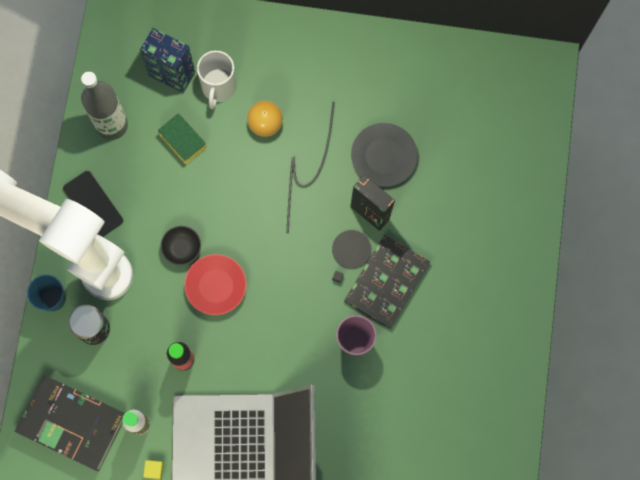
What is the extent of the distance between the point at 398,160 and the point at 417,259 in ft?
0.80

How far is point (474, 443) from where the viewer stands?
8.450 ft

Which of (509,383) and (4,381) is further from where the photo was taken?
(4,381)

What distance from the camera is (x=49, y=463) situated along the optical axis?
100.59 inches

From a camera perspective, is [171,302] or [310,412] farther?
[171,302]

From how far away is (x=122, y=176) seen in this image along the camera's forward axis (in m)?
2.71

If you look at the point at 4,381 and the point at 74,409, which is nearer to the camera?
the point at 74,409

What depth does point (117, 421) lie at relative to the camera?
254.2cm

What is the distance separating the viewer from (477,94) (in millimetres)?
2763

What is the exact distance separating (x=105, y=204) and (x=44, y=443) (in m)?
0.56

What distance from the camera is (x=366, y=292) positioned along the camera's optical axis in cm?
263.6

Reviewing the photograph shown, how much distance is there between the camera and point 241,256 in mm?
2667

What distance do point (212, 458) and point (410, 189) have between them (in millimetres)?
767

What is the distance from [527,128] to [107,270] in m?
1.04

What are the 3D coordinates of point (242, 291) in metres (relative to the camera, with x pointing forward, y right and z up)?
(2.628, -0.176, -0.117)

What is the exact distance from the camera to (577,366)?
10.610ft

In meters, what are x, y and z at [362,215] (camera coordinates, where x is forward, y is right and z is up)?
(2.677, 0.098, 0.057)

